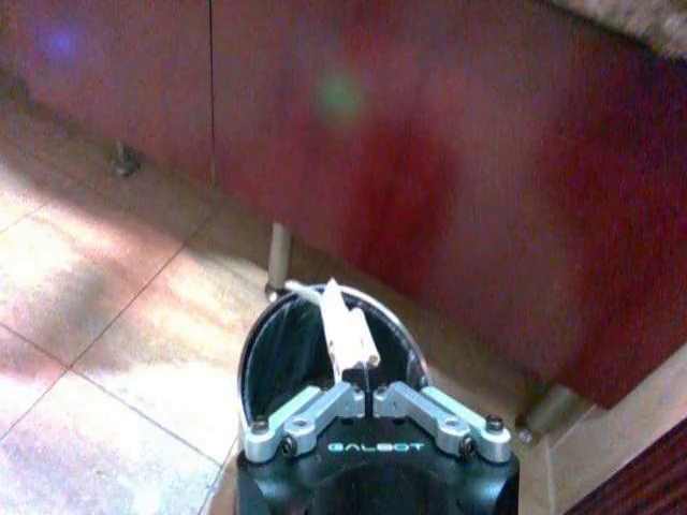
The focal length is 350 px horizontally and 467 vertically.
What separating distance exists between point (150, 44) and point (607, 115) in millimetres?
646

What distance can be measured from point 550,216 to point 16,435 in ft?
2.687

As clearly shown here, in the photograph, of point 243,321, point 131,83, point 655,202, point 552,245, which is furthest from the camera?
point 243,321

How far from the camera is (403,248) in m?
0.586

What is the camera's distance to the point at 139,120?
63.0 centimetres

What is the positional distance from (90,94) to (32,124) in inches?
17.27

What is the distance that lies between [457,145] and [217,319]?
52.6 centimetres

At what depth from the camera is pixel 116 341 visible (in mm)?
641

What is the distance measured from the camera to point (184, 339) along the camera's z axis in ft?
2.225

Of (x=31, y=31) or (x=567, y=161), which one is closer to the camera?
(x=567, y=161)

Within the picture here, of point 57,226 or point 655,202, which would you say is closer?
point 655,202

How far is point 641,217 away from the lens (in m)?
0.450

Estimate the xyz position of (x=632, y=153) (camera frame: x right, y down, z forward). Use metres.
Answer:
(0.343, -0.103, 0.419)

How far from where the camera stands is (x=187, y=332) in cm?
68.9

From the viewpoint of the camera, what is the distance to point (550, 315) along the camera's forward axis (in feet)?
1.842

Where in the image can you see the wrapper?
(346,333)

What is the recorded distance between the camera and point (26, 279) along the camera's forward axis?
26.08 inches

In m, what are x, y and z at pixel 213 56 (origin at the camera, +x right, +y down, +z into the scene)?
(-0.205, -0.241, 0.526)
